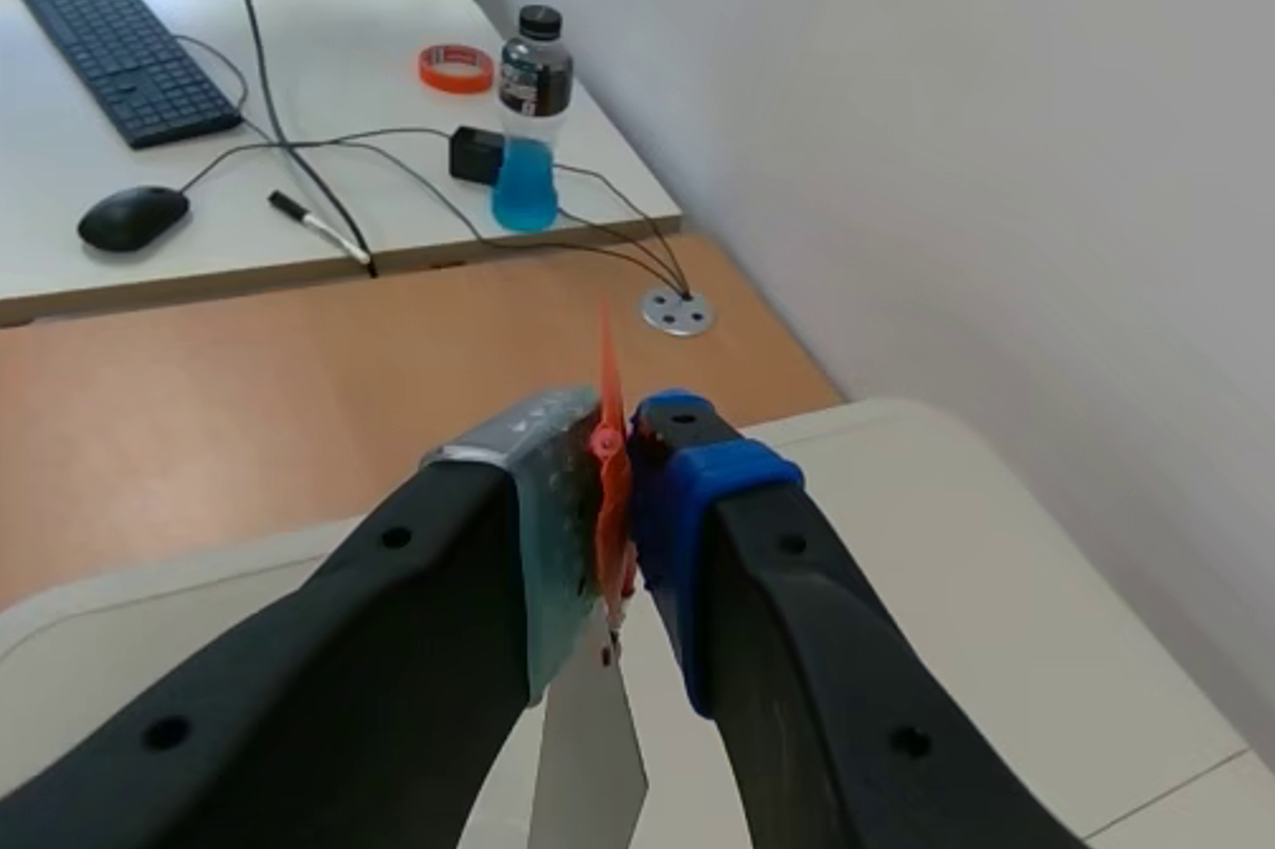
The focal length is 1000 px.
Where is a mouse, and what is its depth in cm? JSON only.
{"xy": [133, 219], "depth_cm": 89.8}
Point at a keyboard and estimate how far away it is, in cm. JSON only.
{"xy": [128, 41], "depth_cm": 112.1}
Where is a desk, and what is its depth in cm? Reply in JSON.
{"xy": [46, 181], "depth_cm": 94.2}
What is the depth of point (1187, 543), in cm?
65.9
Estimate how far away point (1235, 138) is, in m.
0.575
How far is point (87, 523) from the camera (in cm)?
71.7
